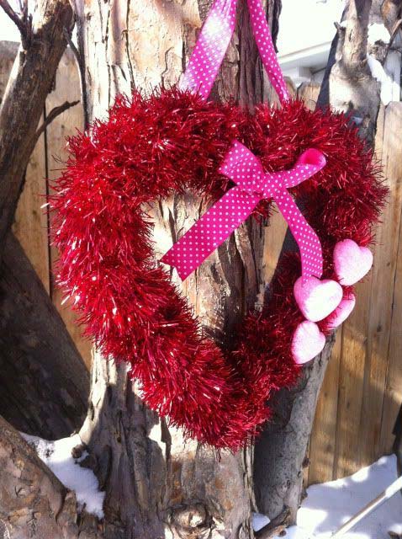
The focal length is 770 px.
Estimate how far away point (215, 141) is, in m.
0.749
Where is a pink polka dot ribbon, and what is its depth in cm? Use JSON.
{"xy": [246, 205], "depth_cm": 78.8}
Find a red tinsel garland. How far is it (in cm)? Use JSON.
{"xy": [147, 290], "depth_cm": 75.3}
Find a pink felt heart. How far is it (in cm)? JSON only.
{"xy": [317, 297], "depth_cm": 84.3}
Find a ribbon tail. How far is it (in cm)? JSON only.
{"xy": [210, 231], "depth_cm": 78.2}
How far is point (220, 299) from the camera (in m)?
0.842
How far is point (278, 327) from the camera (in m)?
0.856
